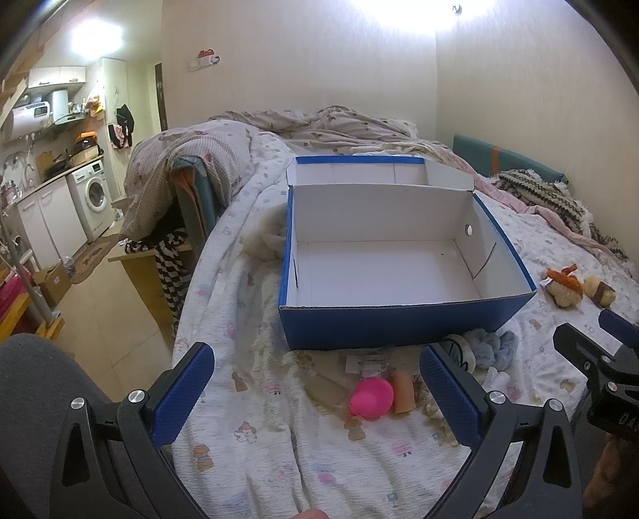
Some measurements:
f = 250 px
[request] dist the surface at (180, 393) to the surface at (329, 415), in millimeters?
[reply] Just about 211 mm.
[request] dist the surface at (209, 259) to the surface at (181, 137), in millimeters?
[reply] Just about 528 mm.
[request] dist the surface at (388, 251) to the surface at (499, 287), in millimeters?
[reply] Just about 213 mm.
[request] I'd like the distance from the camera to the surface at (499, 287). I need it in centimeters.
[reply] It's 31.4 cm away.
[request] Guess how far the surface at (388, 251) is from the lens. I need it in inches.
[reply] The depth is 17.4 in.
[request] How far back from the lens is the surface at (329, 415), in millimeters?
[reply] Its depth is about 239 mm.
